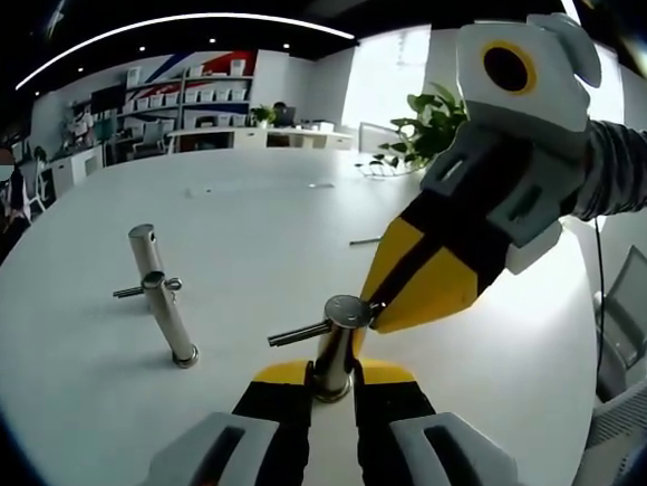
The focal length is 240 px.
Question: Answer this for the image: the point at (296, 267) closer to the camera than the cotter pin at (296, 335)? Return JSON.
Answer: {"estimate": false}

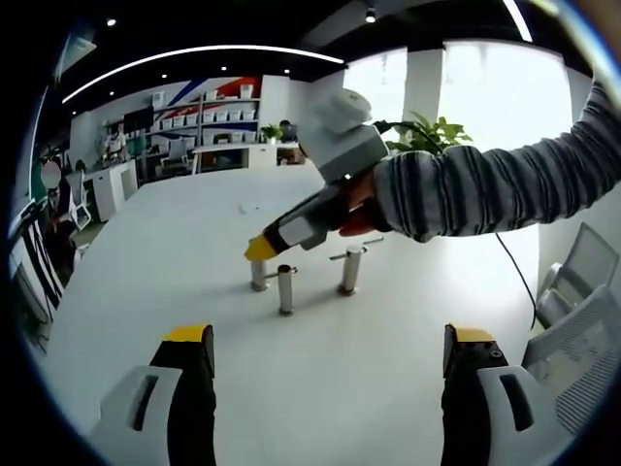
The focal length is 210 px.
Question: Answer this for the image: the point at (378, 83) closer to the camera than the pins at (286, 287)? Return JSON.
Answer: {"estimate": false}

